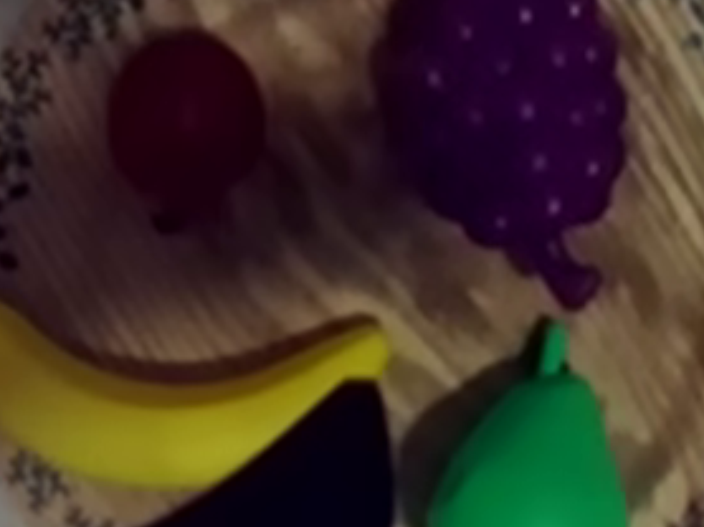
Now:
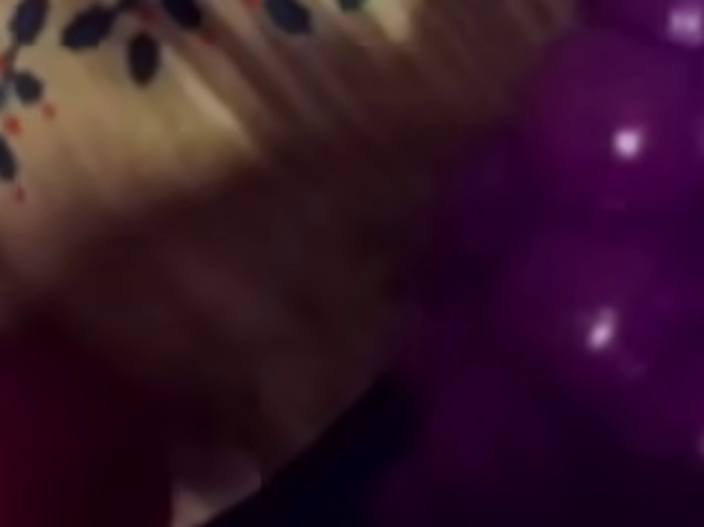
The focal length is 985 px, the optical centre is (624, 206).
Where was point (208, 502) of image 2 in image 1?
[273, 165]
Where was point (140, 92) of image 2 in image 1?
out of view
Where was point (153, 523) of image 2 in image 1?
[261, 133]
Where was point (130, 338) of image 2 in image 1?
[251, 61]
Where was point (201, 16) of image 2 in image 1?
out of view
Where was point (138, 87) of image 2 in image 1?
out of view
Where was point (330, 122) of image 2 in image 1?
out of view
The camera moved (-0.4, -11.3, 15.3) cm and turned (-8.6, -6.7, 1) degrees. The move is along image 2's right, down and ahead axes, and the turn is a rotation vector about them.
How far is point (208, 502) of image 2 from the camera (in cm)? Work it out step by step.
In image 1: (273, 165)
Lens distortion: too large to triangulate
Depth by eye ≈ 16.2 cm
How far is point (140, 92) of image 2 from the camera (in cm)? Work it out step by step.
In image 1: out of view, so can't triangulate
Depth by eye ≈ 13.5 cm
